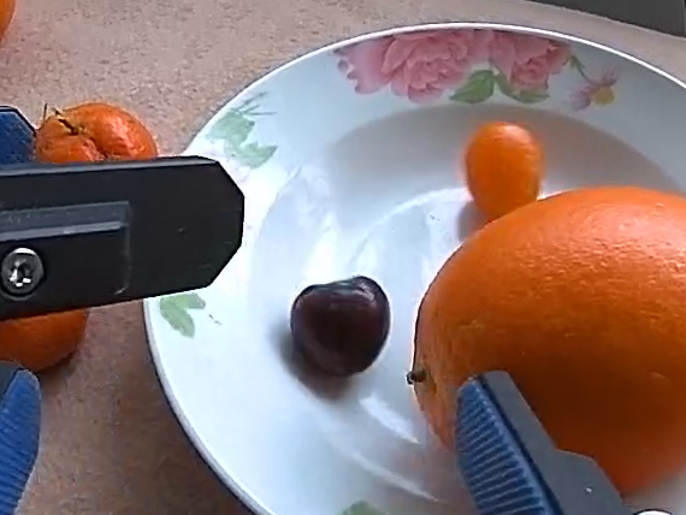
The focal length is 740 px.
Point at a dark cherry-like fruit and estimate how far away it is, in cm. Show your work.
Pixel: (341, 321)
Edges: (291, 338), (389, 318)
Size in the image = √((389 − 291)² + (338 − 318)²) = 100 px
True size ≈ 2.4 cm
Depth = focal length × true size ÷ size in the image = 740 × 2.4 ÷ 100 = 17.8 cm
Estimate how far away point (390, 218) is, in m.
0.213
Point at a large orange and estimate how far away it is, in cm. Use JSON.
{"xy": [621, 305], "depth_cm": 11.5}
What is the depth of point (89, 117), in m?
0.219
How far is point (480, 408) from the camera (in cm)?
10.4
